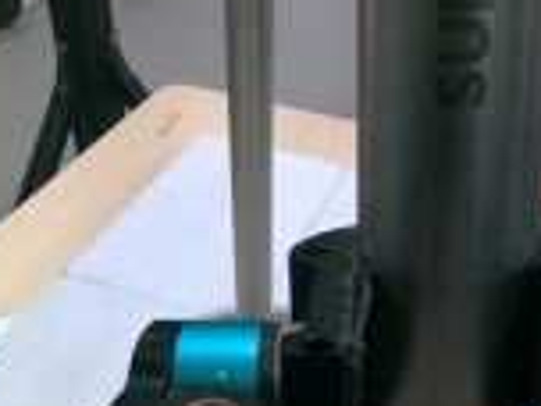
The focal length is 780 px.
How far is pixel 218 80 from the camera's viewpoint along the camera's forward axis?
2152mm

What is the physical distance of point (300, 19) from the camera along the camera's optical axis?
2.511 metres

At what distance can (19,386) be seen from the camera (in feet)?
1.461

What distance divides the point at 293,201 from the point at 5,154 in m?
1.363

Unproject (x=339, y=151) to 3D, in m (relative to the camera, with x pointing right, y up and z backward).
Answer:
(0.061, 0.043, -0.664)

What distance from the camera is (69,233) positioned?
0.585m

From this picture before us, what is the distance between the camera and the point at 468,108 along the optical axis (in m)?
0.079

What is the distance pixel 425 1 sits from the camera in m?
0.080

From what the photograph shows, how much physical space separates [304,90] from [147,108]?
1.425 meters

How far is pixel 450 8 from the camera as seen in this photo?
0.079m

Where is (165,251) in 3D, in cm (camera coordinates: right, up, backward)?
(-7.0, -3.4, -54.5)

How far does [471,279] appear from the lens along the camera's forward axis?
80mm

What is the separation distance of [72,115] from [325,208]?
1.027 metres

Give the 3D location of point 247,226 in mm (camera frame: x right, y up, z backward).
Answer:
(-10, -11, -366)

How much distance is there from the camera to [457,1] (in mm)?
79
